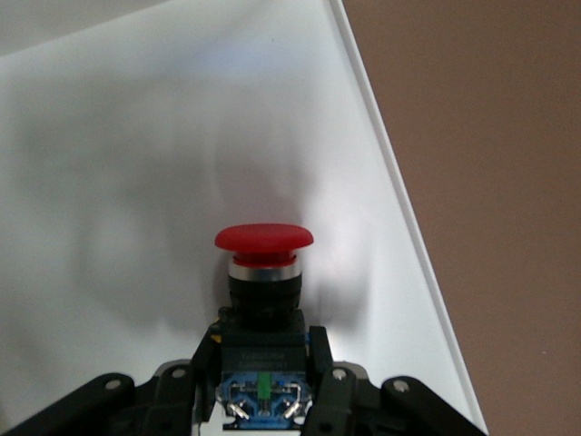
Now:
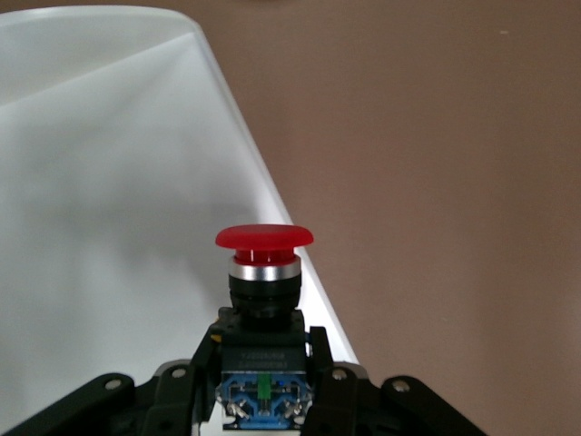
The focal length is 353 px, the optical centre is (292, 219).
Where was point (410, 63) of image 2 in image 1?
[548, 30]
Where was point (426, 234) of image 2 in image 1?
[535, 249]
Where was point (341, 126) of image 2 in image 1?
[448, 106]
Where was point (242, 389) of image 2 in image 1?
moved
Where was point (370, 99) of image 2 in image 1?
[489, 74]
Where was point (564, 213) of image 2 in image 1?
out of view
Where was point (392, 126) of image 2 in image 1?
[512, 111]
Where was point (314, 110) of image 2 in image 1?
[417, 83]
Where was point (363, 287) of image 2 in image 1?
[450, 304]
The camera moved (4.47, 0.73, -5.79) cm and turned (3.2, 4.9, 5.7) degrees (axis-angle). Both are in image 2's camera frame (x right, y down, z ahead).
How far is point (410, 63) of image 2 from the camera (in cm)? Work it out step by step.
Same point in image 1: (548, 30)
Lens distortion: small
Corrected for the turn = (548, 30) rotated by (-3.2, -4.9, -5.7) degrees = (481, 43)
Parallax in x = 481 - 410 = 71 px
Pixels from centre = 481 - 292 = 189 px
Depth = (focal length * move right - pixels from centre * move ahead) / parallax = (353 * 4.47 - 189 * (-5.79)) / 71 = (1577.91 - (-1094.31)) / 71 = 2672.22 / 71 = 37.6 cm
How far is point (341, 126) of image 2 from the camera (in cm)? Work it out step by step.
Same point in image 1: (448, 106)
Lens distortion: small
Corrected for the turn = (448, 106) rotated by (-3.2, -4.9, -5.7) degrees = (401, 118)
Parallax in x = 401 - 341 = 60 px
Pixels from centre = 401 - 292 = 109 px
Depth = (focal length * move right - pixels from centre * move ahead) / parallax = (353 * 4.47 - 109 * (-5.79)) / 60 = (1577.91 - (-631.11)) / 60 = 2209.02 / 60 = 36.8 cm
